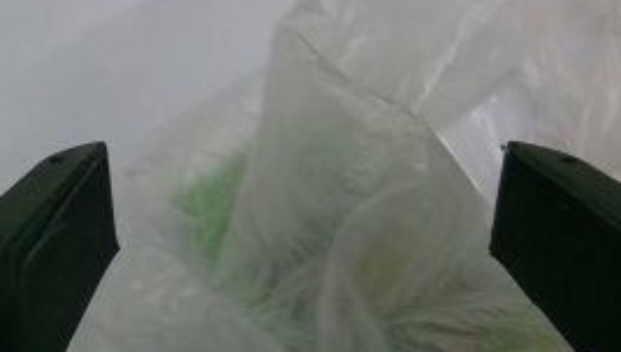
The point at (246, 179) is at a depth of 21.8 centimeters.
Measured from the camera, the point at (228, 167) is 21.8 centimeters away.
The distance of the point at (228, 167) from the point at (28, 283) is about 15.4 centimeters.
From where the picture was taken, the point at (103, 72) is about 21.3 centimeters away.
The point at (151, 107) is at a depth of 21.6 centimeters.
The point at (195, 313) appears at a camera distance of 19.7 centimeters.
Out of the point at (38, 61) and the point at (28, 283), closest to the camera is the point at (28, 283).
